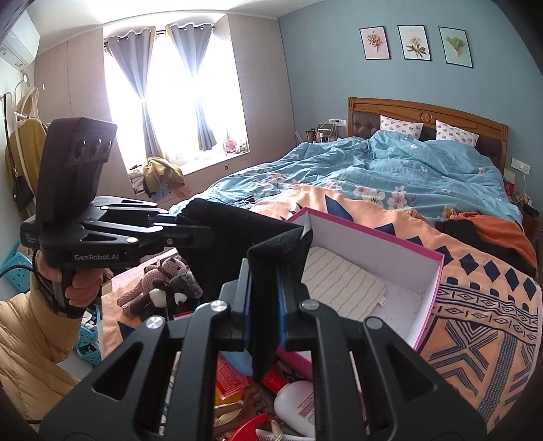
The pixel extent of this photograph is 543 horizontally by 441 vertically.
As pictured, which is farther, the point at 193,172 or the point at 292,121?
the point at 292,121

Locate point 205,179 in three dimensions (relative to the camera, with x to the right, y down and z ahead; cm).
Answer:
(-65.1, -37.6, 230.1)

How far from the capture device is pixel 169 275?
1.293 ft

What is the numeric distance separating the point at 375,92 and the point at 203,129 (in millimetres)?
2017

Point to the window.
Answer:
(170, 92)

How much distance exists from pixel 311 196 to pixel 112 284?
2.220 ft

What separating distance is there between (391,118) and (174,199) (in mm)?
2347

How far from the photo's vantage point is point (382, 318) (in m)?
0.28

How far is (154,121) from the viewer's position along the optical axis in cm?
197.0

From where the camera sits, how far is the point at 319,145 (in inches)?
64.83

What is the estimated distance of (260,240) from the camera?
0.16 metres

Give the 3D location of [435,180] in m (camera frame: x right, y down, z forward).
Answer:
(0.973, -0.181, 0.874)

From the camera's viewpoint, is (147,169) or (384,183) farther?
(147,169)

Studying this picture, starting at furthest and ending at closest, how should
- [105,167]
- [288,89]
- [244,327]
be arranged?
[288,89] > [105,167] > [244,327]

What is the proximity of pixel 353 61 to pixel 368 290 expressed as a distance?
2.36 metres

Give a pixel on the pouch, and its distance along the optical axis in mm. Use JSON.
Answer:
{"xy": [272, 258], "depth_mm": 109}

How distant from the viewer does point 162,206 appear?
2.03 meters

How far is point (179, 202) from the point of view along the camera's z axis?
2141mm

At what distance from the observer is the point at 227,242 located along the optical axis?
0.549ft
